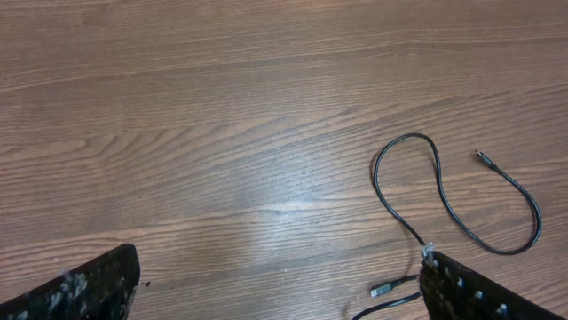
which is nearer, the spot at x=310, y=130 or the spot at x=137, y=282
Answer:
spot at x=137, y=282
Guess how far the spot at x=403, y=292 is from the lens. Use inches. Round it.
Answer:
15
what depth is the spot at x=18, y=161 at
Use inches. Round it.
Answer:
14
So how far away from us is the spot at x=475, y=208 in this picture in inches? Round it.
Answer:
16
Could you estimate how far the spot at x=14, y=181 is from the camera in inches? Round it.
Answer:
14
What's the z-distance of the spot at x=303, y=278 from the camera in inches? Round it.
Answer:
14
